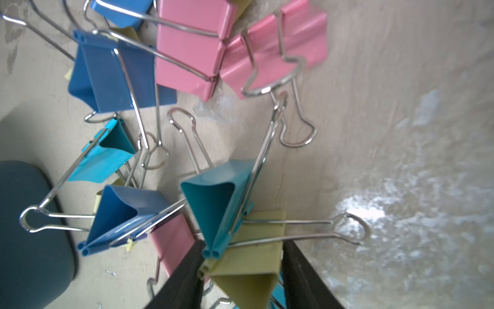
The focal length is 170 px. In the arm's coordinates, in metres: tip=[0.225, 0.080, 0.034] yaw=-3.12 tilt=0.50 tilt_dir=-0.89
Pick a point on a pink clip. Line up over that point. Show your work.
Pink clip: pixel (210, 15)
Spot straight below the gripper: (256, 230)
Offset right in the image ≈ -0.017 m
Offset up in the image ≈ 0.113 m
Image right, in the arm's axes = (cos(yaw), sin(yaw)) = (cos(-3.12), sin(-3.12)) = (-1.000, -0.022)
Image up, in the arm's axes = (-sin(yaw), cos(yaw)) = (0.022, -1.000)
Move = offset right · image right + offset up · image up = -0.017 · (-1.000, -0.022) + 0.113 · (0.022, -1.000) = (0.019, -0.113) m
Goal = tip + move = (0.225, 0.080) + (0.019, -0.113) = (0.244, -0.033) m
Distance to move = √(0.019² + (-0.113)²) = 0.115 m
Lined up to begin with (within 0.02 m)? 0.115 ≥ 0.02, so no
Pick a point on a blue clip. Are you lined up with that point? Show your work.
Blue clip: pixel (114, 223)
Spot straight below the gripper: (256, 230)
Offset right in the image ≈ -0.072 m
Offset up in the image ≈ 0.013 m
Image right, in the arm's axes = (cos(yaw), sin(yaw)) = (cos(-3.12), sin(-3.12)) = (-1.000, -0.022)
Image up, in the arm's axes = (-sin(yaw), cos(yaw)) = (0.022, -1.000)
Move = offset right · image right + offset up · image up = -0.072 · (-1.000, -0.022) + 0.013 · (0.022, -1.000) = (0.072, -0.011) m
Goal = tip + move = (0.225, 0.080) + (0.072, -0.011) = (0.297, 0.069) m
Distance to move = √(0.072² + (-0.011)²) = 0.073 m
Lined up (within 0.02 m)? 0.073 ≥ 0.02, so no
